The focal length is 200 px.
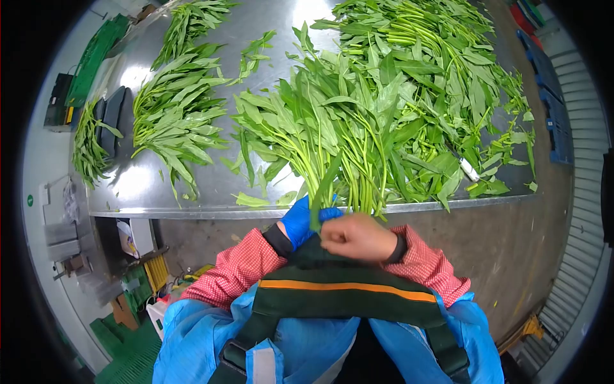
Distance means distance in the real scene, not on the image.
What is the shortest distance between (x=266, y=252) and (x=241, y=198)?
0.228 metres

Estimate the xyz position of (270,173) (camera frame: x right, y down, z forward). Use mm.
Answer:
(-121, -63, 467)

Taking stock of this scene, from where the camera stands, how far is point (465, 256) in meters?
1.103

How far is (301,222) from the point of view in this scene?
34.0 cm

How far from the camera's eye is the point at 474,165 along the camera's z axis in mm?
440

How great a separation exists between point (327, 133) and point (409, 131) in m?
0.196

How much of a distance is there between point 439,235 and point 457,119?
1032 mm

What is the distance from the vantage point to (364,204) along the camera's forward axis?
42.8cm

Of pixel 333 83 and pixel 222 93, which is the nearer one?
pixel 333 83

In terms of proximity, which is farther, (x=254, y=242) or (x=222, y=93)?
(x=222, y=93)

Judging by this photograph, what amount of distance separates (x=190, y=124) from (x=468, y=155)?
30.77 inches

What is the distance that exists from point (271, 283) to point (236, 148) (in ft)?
1.206

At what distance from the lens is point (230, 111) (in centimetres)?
45.2

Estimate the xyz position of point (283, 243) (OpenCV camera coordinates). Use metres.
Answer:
(-0.063, 0.077, 0.335)

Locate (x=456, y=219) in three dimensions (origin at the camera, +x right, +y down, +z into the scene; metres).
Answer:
(0.932, 0.134, 1.088)

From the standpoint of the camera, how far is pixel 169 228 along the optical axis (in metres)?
1.509

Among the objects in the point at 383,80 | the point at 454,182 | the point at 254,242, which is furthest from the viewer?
the point at 454,182

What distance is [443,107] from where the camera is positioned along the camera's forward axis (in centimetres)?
37.2

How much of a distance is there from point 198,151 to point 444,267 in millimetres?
649

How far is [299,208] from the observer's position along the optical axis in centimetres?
36.2

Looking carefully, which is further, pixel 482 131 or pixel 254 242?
pixel 482 131

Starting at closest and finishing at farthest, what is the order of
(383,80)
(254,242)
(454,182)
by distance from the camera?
(254,242), (383,80), (454,182)

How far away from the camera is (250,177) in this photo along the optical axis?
0.473m
